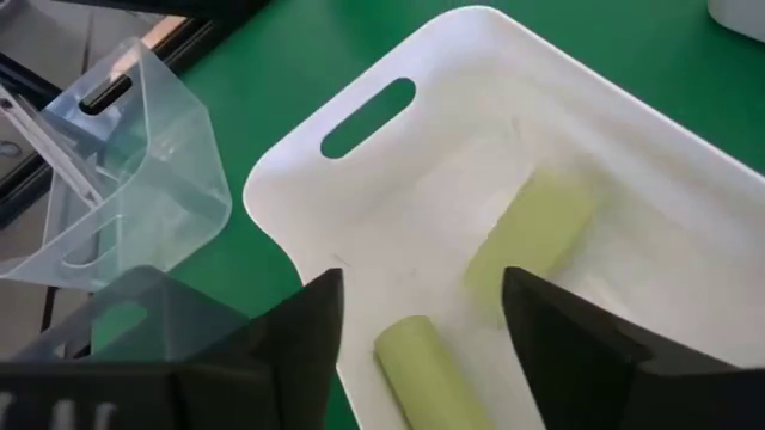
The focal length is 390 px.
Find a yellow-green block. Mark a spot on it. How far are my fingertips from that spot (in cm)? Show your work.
Where the fingertips would meet: at (421, 285), depth ≈ 10.9 cm
Yellow-green block: at (442, 406), depth ≈ 14.9 cm
Ahead = object depth - fingertip depth = 14.9 - 10.9 = 4.0 cm
Right of the fingertips ≈ 1.2 cm
Down from the fingertips ≈ 5.4 cm
Total distance = √(ahead² + right² + down²) = √(4.0² + 1.2² + 5.4²) = 6.8 cm
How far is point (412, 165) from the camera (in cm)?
22.5
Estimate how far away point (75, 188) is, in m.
0.382
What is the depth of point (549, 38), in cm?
23.8
